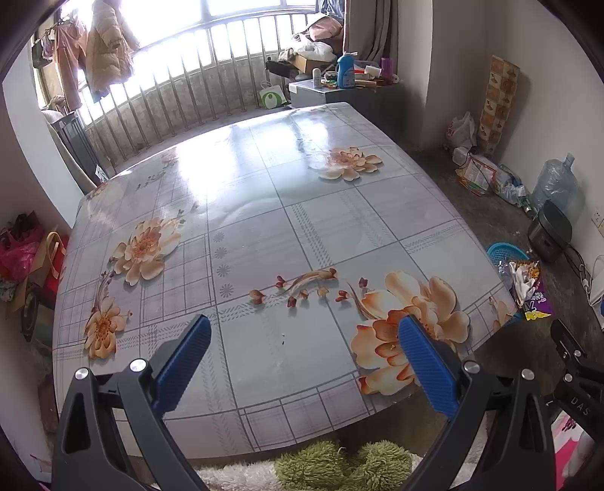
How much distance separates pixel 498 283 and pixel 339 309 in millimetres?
189

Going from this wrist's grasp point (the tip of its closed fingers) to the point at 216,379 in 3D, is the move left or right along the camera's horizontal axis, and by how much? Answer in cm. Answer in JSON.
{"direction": "left", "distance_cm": 7.1}

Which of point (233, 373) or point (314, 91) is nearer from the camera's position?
point (233, 373)

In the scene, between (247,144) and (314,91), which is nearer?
(247,144)

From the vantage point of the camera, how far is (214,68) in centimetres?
150.8

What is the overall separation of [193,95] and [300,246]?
7.462ft

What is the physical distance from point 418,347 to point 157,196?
41.5cm

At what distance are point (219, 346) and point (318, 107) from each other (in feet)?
1.764

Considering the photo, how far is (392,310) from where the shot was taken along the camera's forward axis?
0.192 meters

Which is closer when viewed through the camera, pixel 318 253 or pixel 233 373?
pixel 233 373

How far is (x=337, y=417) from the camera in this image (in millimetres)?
144

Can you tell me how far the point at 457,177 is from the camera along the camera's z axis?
3.430 feet

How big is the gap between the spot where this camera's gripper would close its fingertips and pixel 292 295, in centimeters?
7.8

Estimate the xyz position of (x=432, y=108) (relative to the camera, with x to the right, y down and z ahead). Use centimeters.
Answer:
(78.2, -87.3, 101.7)

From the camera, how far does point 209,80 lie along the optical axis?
1579mm

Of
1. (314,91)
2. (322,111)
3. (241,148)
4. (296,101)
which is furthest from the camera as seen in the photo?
(296,101)

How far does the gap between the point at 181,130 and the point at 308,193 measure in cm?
227.3

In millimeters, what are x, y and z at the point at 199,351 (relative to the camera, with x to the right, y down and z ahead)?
(-46, 44, 91)

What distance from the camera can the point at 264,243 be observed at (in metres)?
0.247

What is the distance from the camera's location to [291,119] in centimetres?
45.1

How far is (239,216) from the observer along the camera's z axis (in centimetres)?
27.8

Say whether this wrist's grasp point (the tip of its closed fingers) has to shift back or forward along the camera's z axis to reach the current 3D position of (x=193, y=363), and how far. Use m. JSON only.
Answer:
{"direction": "back", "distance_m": 0.047}

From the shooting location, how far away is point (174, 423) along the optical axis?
137 millimetres

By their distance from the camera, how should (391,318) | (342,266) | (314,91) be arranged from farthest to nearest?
1. (314,91)
2. (342,266)
3. (391,318)

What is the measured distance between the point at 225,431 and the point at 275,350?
0.278ft

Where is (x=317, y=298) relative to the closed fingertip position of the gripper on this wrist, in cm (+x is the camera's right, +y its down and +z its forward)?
(1.5, 0.4, 7.4)

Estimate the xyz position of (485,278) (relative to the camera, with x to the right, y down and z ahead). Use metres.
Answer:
(0.203, 0.027, 0.196)
